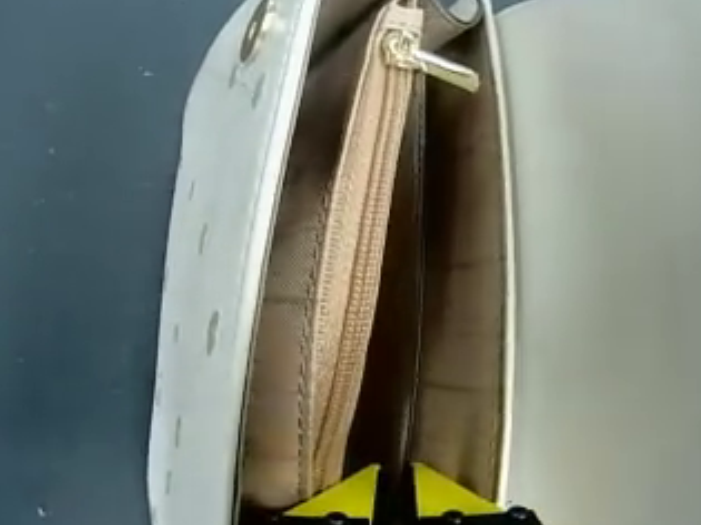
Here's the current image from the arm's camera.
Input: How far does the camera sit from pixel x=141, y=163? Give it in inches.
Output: The depth is 7.0 inches.
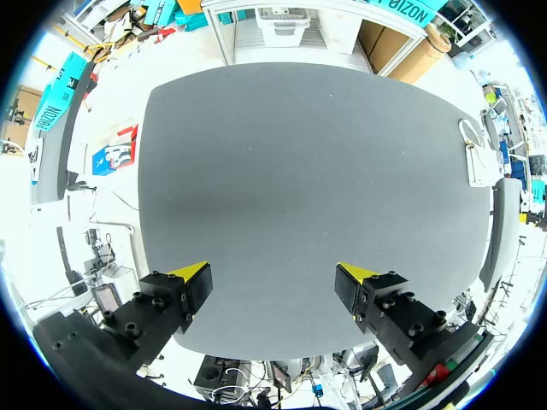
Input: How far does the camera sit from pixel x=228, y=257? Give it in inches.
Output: The depth is 12.5 inches.
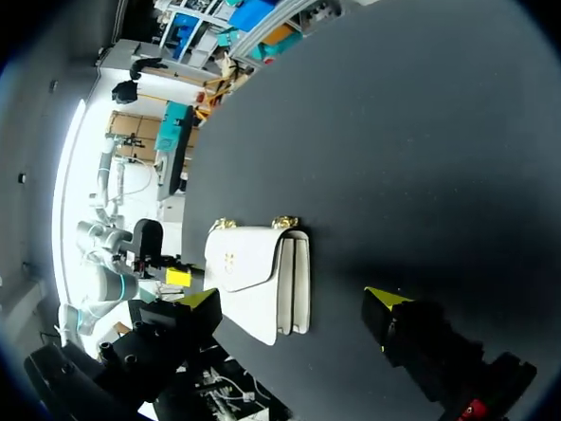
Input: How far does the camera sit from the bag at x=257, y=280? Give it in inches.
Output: The depth is 8.3 inches.
